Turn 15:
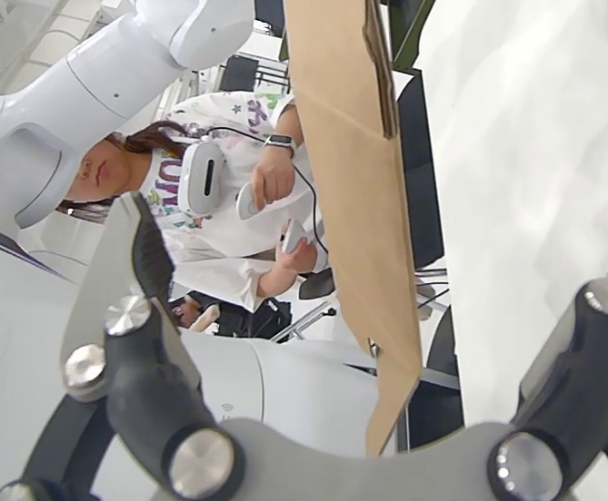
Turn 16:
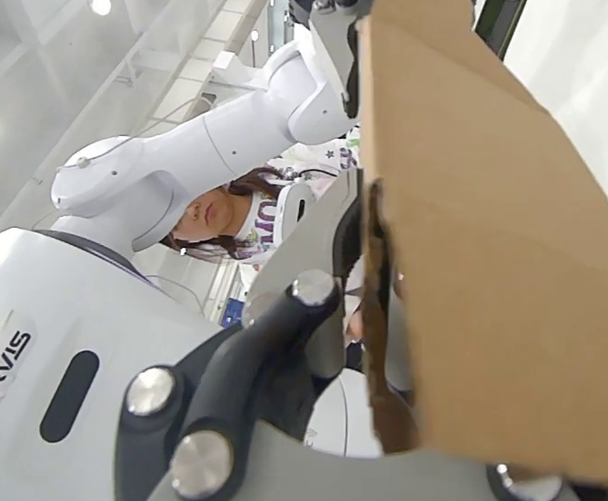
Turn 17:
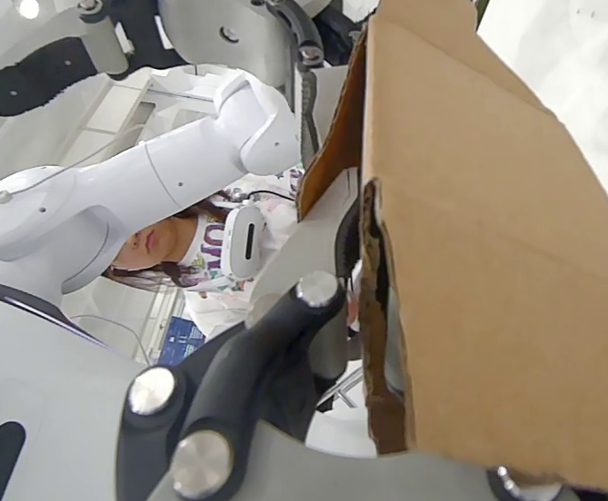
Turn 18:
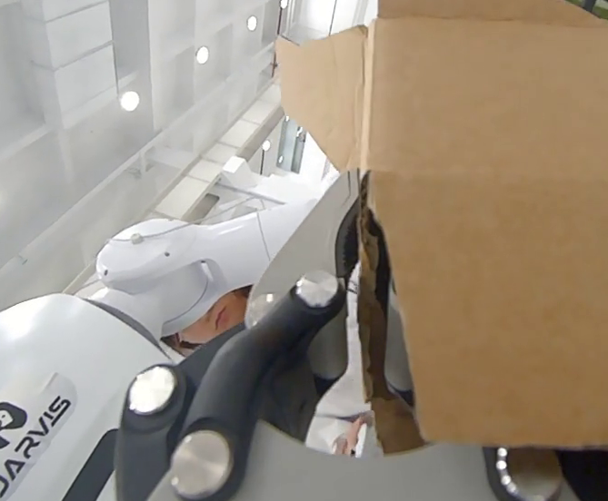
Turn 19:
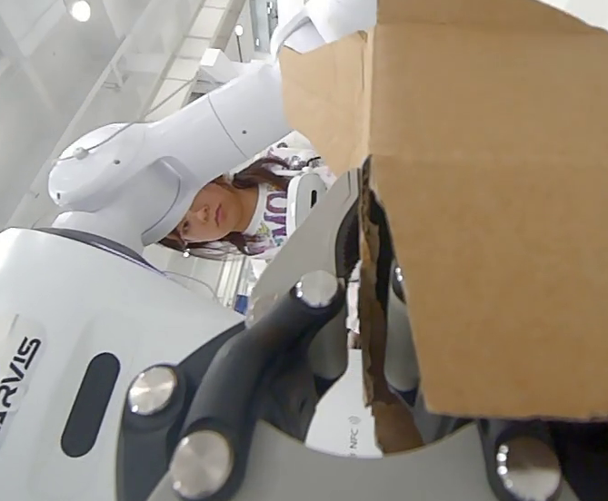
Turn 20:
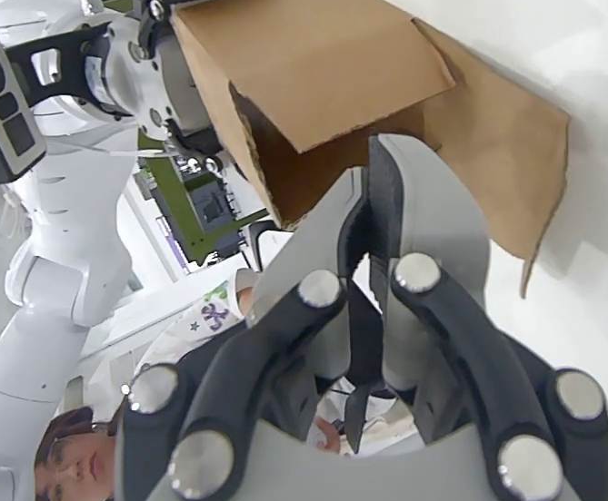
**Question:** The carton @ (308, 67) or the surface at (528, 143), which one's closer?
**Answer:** The surface at (528, 143).

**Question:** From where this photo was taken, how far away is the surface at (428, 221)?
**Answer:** About 9.0 cm.

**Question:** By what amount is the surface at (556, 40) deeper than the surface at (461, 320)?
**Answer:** About 2.4 cm.

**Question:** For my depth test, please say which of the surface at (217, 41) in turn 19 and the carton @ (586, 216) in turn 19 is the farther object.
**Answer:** The surface at (217, 41) in turn 19.

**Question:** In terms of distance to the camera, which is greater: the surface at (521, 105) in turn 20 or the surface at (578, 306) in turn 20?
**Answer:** The surface at (578, 306) in turn 20.

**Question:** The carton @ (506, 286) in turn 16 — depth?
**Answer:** About 7.1 cm.

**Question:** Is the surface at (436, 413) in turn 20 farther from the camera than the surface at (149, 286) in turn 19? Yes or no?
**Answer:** No.

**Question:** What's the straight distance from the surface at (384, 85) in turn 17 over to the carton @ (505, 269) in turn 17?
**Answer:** About 5.0 cm.

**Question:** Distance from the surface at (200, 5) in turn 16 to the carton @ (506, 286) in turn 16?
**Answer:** About 648.3 cm.

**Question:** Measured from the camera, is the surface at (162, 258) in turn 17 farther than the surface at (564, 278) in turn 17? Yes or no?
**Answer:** Yes.

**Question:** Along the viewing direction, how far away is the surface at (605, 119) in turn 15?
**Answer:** About 23.0 cm.

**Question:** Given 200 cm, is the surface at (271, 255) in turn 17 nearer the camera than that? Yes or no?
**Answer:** Yes.

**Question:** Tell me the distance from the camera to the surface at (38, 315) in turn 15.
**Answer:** About 42.1 cm.

